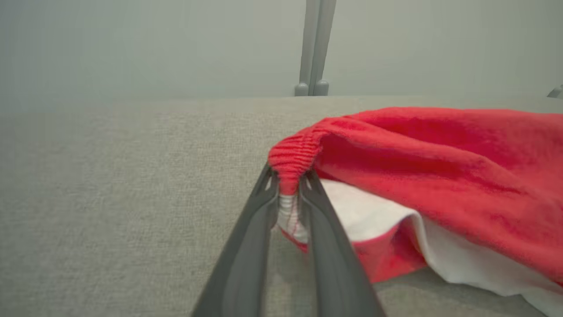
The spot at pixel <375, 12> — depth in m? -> The spot at pixel <375, 12> lies at roughly 0.516 m from the camera.
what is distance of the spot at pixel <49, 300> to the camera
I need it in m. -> As far as I can tell, the spot at pixel <49, 300> is 0.112 m from the camera.
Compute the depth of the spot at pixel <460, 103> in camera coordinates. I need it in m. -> The distance between the camera and the spot at pixel <460, 103> comes out to 0.317 m.
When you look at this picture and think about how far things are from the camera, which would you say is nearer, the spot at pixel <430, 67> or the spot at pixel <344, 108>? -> In the comparison between the spot at pixel <430, 67> and the spot at pixel <344, 108>, the closer to the camera is the spot at pixel <344, 108>.
